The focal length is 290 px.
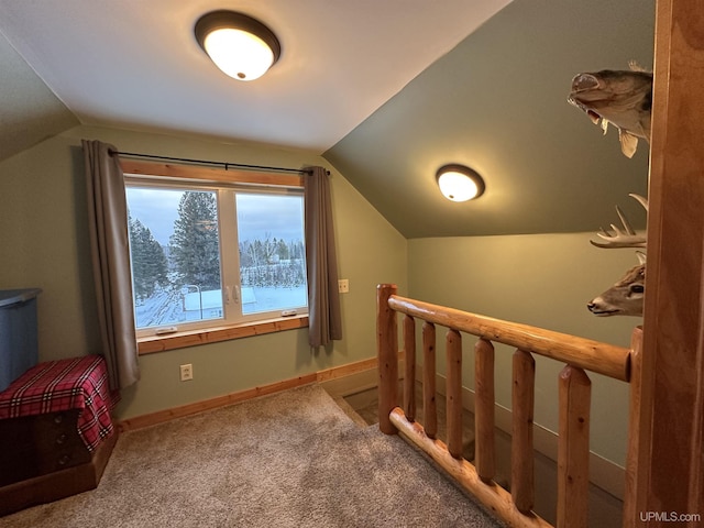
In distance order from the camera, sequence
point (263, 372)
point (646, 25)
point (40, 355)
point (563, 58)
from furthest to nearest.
point (263, 372)
point (40, 355)
point (563, 58)
point (646, 25)

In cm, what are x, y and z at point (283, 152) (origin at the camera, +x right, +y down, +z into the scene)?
(-61, -99, 255)

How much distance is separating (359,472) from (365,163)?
218cm

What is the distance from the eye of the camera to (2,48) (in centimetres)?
118

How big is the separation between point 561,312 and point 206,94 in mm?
2666

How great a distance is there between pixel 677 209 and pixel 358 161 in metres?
2.22

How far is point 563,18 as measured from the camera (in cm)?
102

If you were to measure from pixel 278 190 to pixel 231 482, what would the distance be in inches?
84.6

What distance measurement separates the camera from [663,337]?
0.48 m

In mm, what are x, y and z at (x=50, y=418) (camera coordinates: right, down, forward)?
(-1525, 781, 1444)

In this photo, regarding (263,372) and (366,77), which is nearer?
(366,77)

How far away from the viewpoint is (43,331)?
1.84 m

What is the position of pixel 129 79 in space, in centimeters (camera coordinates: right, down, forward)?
(-115, -95, 147)

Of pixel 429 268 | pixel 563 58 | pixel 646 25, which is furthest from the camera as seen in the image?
pixel 429 268

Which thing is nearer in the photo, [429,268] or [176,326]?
[176,326]

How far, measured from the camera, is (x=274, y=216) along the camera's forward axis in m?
2.65

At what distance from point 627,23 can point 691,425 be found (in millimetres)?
1232

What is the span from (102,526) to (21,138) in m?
2.13

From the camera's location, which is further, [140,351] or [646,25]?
[140,351]

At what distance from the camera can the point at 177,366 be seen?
7.29ft

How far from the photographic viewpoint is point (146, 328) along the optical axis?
2.20m

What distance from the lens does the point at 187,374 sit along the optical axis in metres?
2.25

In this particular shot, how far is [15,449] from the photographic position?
4.61 ft
